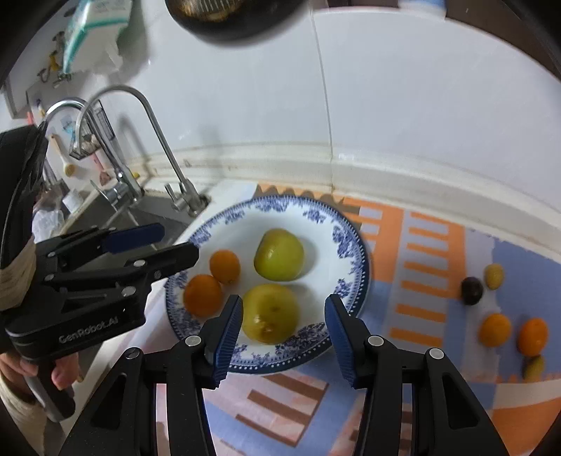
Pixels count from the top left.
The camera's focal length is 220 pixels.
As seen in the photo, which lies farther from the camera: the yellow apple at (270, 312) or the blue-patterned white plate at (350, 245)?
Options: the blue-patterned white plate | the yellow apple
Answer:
the blue-patterned white plate
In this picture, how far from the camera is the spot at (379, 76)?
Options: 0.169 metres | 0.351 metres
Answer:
0.169 metres
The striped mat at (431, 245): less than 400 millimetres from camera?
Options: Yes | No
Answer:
Yes
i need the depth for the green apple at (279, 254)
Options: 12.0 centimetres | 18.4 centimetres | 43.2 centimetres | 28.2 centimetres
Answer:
18.4 centimetres
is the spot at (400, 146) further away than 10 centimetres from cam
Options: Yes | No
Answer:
Yes
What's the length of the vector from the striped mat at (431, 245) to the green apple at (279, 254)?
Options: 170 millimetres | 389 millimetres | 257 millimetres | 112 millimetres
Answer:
170 millimetres
